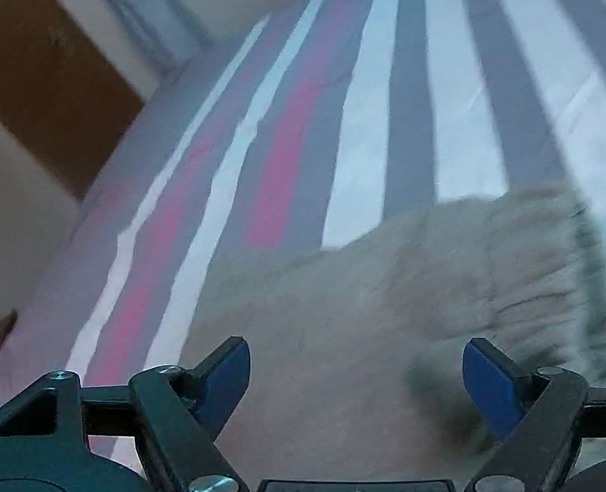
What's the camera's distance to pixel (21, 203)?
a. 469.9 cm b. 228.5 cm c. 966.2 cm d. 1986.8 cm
b
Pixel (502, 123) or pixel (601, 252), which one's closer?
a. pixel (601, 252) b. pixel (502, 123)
a
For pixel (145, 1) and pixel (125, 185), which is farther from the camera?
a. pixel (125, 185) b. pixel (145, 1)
b
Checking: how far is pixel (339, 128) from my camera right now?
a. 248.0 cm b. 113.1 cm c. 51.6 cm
c
